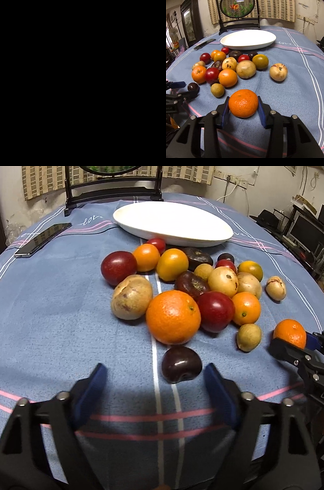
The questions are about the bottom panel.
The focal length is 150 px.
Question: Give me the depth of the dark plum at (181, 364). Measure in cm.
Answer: 10.6 centimetres

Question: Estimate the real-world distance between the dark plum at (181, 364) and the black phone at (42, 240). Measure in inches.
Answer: 14.7 inches

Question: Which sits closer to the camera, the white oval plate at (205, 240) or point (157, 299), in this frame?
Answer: Point (157, 299)

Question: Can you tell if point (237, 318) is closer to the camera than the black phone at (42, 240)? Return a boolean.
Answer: True

